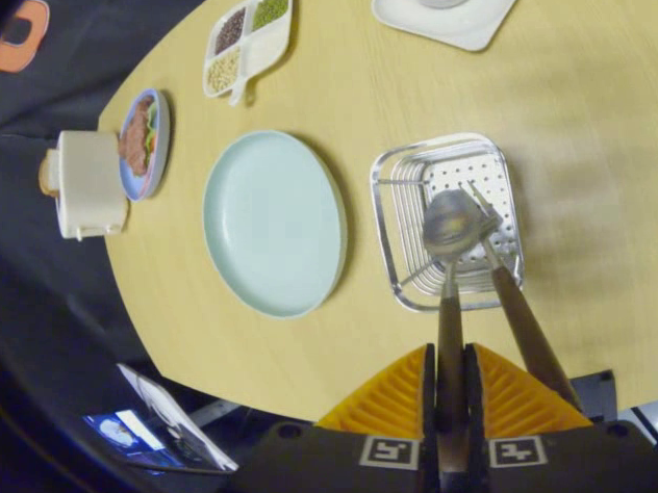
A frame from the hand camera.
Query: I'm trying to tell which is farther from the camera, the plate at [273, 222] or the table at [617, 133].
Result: Probably the plate.
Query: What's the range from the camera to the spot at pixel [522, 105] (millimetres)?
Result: Roughly 205 millimetres.
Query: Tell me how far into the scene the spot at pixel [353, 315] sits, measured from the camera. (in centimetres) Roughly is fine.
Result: 33 centimetres.
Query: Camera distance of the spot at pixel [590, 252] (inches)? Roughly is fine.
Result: The spot at pixel [590, 252] sits about 8 inches away.
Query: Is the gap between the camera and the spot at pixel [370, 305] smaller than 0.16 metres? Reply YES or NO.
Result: NO.
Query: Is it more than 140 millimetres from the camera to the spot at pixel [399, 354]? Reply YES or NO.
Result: YES.
